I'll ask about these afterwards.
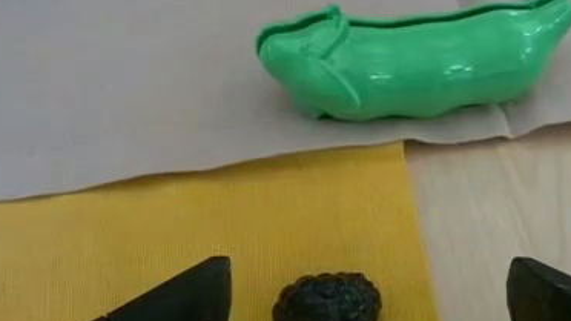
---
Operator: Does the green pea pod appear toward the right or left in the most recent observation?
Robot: right
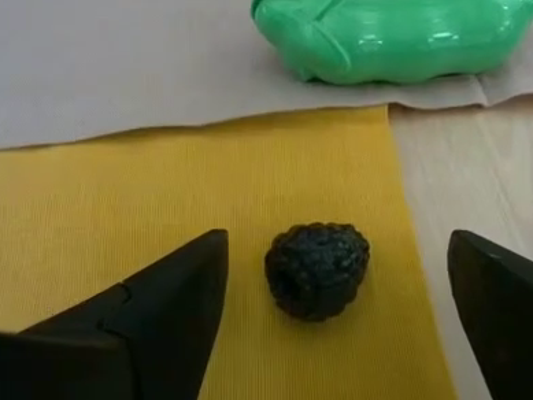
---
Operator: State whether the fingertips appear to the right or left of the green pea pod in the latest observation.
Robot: left
